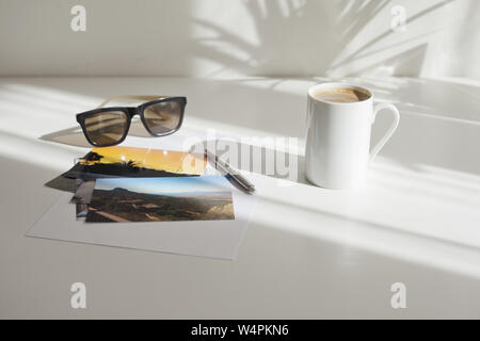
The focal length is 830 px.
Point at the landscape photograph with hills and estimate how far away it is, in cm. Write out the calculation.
Location: (160, 199)
Endpoints: (90, 203), (232, 197)
Size in pixels = √((232 - 90)² + (203 - 197)²) = 142 px
Physical size ≈ 15.3 cm
Depth = focal length · physical size / size in pixels = 830 · 15.3 / 142 = 89.4 cm
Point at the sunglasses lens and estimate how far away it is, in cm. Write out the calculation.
Location: (107, 127)
Endpoints: (86, 133), (127, 120)
Size in pixels = √((127 - 86)² + (133 - 120)²) = 43 px
Physical size ≈ 5.2 cm
Depth = focal length · physical size / size in pixels = 830 · 5.2 / 43 = 100.4 cm
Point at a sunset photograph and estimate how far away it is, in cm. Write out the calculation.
Location: (137, 163)
Endpoints: (63, 174), (206, 162)
Size in pixels = √((206 - 63)² + (174 - 162)²) = 144 px
Physical size ≈ 16.9 cm
Depth = focal length · physical size / size in pixels = 830 · 16.9 / 144 = 97.4 cm
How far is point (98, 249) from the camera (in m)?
0.82
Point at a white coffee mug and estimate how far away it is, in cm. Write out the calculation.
Location: (341, 137)
Endpoints: (330, 188), (354, 85)
Size in pixels = √((354 - 330)² + (188 - 85)²) = 106 px
Physical size ≈ 11.4 cm
Depth = focal length · physical size / size in pixels = 830 · 11.4 / 106 = 89.3 cm
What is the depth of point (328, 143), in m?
0.89
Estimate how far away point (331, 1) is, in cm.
120.5
